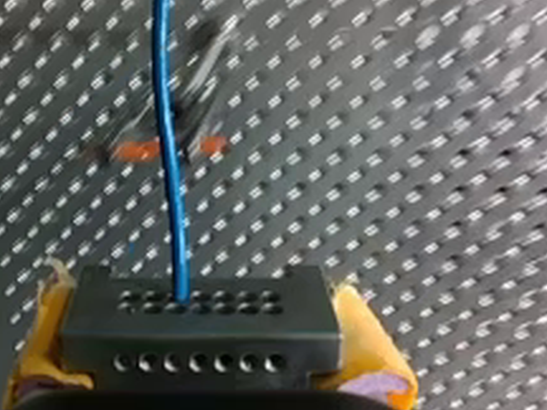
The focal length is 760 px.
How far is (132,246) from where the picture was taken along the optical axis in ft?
1.393

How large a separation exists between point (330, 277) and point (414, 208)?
2.31 inches

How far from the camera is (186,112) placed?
1.278ft

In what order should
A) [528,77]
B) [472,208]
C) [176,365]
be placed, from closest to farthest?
[176,365]
[528,77]
[472,208]

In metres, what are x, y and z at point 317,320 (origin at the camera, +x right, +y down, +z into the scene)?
(0.007, 0.017, 0.115)

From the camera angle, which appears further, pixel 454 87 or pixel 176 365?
pixel 454 87

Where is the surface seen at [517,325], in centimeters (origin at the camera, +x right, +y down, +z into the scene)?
(13.0, 6.5, 42.9)

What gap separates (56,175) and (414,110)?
191mm

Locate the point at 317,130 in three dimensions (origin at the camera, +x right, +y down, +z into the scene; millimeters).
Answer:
(22, -38, 391)

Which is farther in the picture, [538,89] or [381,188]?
[381,188]

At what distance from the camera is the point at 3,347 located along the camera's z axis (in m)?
0.461

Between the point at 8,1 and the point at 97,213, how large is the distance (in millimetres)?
122

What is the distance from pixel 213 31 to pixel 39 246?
0.162 m

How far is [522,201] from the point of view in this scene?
0.400 meters

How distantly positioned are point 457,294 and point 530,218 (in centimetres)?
5.7

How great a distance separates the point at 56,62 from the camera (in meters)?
0.382

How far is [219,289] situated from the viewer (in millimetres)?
120

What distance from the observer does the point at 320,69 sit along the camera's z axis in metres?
0.377

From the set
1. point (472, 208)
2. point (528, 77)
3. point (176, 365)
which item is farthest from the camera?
point (472, 208)

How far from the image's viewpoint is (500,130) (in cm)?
38.6

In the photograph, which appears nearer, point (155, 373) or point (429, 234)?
point (155, 373)

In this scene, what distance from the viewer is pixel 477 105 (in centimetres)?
38.2

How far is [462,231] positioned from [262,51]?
0.462 ft
